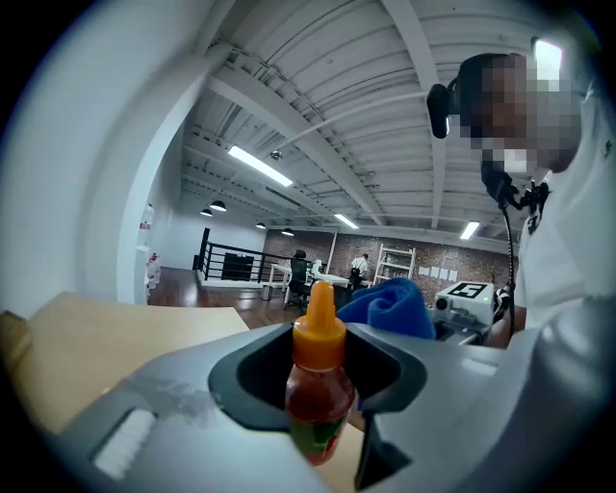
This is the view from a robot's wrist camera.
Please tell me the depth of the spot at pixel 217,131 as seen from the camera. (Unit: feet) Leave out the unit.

6.0

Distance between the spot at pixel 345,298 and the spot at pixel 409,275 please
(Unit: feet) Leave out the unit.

10.9

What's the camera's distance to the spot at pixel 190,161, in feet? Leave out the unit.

9.0

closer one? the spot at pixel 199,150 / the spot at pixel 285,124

spot at pixel 285,124

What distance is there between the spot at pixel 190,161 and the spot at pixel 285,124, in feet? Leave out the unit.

10.6

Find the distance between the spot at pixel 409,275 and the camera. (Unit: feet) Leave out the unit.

11.3

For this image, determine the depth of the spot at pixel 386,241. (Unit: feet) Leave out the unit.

13.5

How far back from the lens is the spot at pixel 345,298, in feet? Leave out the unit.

3.6

